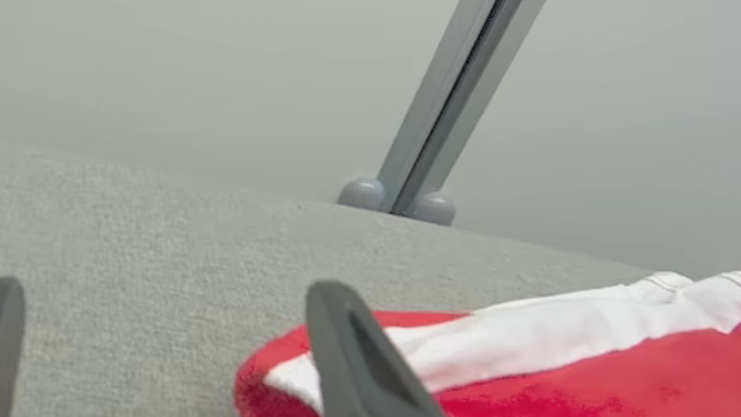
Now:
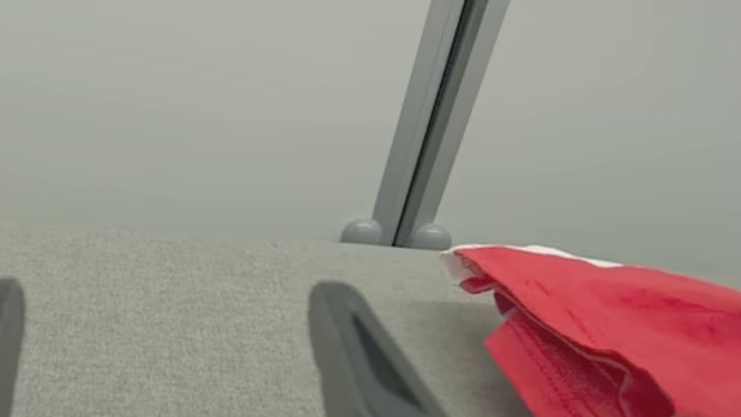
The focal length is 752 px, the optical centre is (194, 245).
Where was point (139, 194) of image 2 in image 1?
[128, 120]
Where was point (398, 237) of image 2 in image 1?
[400, 203]
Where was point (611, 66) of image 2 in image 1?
[658, 46]
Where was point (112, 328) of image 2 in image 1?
[116, 297]
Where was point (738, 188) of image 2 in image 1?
out of view
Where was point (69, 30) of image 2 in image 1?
out of view
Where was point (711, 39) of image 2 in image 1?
out of view
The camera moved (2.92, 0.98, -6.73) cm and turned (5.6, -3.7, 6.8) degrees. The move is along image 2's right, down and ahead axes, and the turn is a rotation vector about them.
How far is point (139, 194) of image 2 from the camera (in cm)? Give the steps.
Match in image 1: (128, 120)
Lens distortion: small
With the camera's turn undone = (128, 120) rotated by (-5.6, 3.7, -6.8) degrees = (167, 200)
Shift in x = 167 − 139 = 28 px
Pixels from centre = 167 − 194 = -27 px
Depth = (focal length × move right − pixels from centre × move ahead) / shift = (752 × 2.92 − (-27) × (-6.73)) / 28 = (2195.84 − 181.71) / 28 = 2014.13 / 28 = 71.9 cm
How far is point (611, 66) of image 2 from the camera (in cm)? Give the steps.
Match in image 1: (658, 46)
Lens distortion: small
With the camera's turn undone = (658, 46) rotated by (-5.6, 3.7, -6.8) degrees = (692, 59)
Shift in x = 692 − 611 = 81 px
Pixels from centre = 692 − 194 = 498 px
Depth = (focal length × move right − pixels from centre × move ahead) / shift = (752 × 2.92 − 498 × (-6.73)) / 81 = (2195.84 − (-3351.54)) / 81 = 5547.38 / 81 = 68.5 cm
